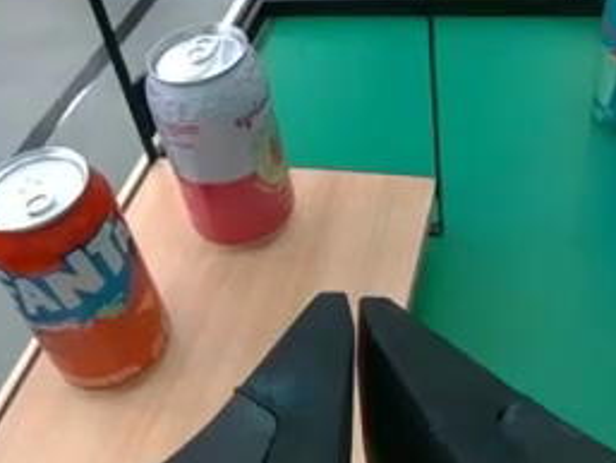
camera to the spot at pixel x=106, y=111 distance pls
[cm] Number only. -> 212.3
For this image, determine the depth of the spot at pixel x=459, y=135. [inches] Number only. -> 22.6
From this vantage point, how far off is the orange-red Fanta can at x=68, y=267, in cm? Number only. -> 34.2
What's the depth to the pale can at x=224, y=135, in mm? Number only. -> 402
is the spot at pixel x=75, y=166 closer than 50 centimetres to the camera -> Yes
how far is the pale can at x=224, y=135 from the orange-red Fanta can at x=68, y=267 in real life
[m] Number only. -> 0.109
